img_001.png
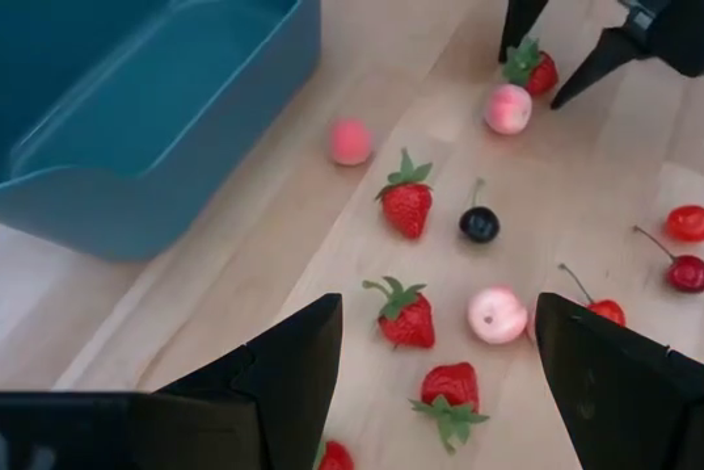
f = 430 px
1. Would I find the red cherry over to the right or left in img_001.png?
right
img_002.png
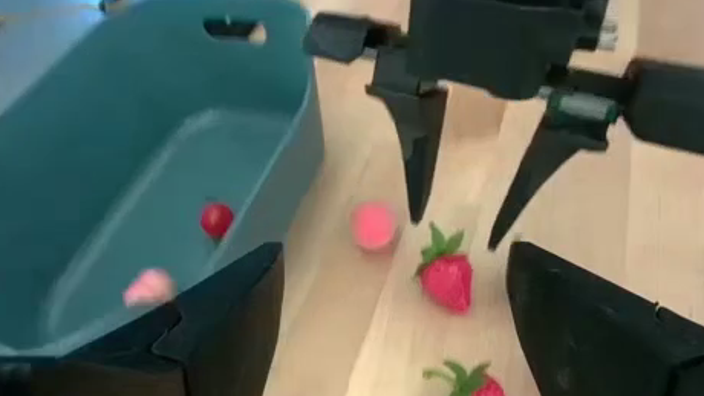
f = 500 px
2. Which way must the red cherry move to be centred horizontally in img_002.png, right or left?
right
